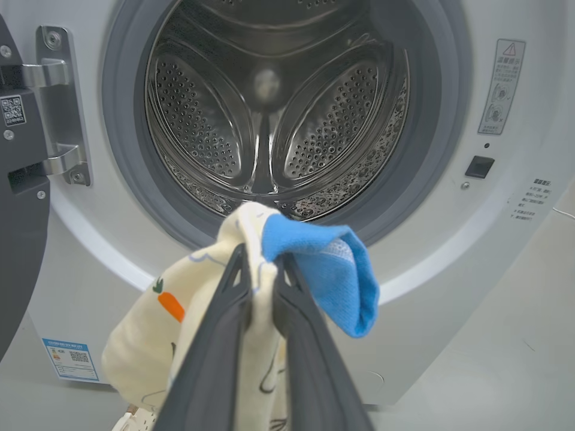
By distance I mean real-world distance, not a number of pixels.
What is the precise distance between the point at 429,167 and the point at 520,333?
2.540 ft

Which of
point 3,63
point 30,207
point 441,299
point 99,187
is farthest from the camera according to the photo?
point 441,299

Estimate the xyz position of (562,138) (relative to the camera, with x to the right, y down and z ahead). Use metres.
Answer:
(0.253, -0.071, 0.284)

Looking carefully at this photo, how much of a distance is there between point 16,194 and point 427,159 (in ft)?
1.170

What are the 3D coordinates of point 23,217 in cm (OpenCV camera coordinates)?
(-21.0, 0.2, 21.3)

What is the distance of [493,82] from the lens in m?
0.265

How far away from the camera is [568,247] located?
1.319 metres

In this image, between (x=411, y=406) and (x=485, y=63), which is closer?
(x=485, y=63)

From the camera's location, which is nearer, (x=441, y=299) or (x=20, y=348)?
(x=441, y=299)

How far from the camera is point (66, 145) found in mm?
247

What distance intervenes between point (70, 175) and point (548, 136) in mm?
451

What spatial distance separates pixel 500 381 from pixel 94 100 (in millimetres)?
882

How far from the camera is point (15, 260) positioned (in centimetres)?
21.5

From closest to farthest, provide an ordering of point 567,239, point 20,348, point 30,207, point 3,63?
1. point 3,63
2. point 30,207
3. point 20,348
4. point 567,239

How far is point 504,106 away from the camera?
0.913 feet

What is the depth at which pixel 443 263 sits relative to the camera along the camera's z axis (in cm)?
35.7

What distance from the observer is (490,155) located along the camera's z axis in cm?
30.3

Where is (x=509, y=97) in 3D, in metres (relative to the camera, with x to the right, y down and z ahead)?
(0.198, -0.106, 0.273)

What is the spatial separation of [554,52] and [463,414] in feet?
2.038

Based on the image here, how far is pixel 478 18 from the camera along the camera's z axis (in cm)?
23.6

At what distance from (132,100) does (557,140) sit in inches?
15.19

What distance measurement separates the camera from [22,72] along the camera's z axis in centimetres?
18.8
